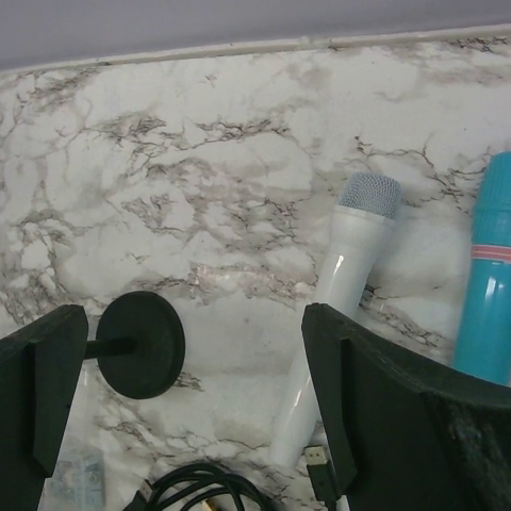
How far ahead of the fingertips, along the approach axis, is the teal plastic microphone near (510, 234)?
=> 9.0 centimetres
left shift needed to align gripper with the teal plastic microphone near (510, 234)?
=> no
